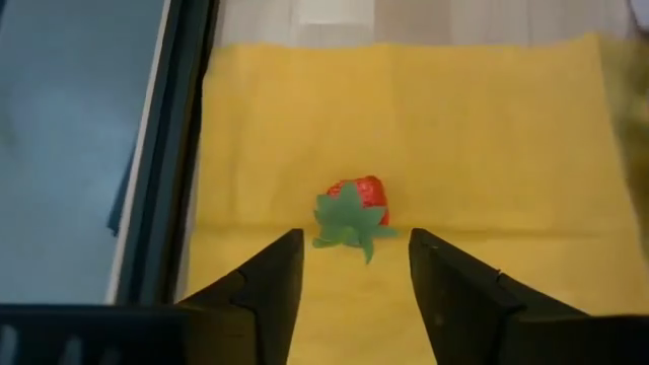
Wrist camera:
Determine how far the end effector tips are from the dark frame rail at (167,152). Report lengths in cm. 12.3
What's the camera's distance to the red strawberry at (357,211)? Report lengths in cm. 15.3
